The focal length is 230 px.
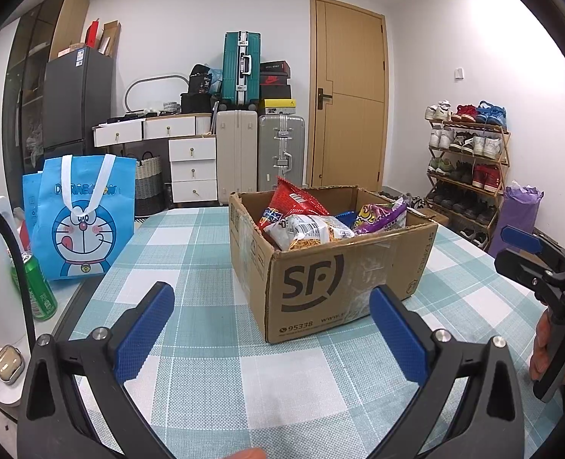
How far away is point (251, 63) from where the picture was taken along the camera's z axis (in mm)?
1738

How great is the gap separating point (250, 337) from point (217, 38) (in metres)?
2.647

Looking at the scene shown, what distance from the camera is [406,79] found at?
2318 mm

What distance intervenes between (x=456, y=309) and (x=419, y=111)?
2899mm

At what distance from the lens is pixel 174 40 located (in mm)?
1634

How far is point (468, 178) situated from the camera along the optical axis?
5.281 feet

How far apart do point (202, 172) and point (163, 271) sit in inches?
75.44

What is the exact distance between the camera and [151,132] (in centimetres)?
176.3

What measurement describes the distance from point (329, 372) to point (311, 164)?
8.708ft

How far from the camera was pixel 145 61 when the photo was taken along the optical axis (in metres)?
1.656

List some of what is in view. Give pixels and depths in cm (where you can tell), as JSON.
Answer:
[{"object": "green can", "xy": [37, 287]}, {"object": "blue Doraemon tote bag", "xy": [80, 222], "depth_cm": 40.3}, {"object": "red bag", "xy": [297, 203]}, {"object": "white bag", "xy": [308, 231]}, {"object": "shoe rack", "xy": [464, 169], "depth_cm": 167.0}, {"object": "purple bag", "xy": [381, 216], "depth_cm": 28.7}]

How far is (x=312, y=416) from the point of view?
0.164 metres

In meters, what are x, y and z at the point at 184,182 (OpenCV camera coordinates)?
(-0.938, -0.448, 2.086)

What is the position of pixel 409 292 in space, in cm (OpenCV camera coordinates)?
(18.7, 9.4, 29.8)

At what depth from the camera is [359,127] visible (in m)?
2.656

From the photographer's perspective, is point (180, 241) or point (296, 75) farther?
point (296, 75)

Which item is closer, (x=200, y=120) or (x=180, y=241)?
(x=180, y=241)

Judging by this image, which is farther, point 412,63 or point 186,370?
point 412,63
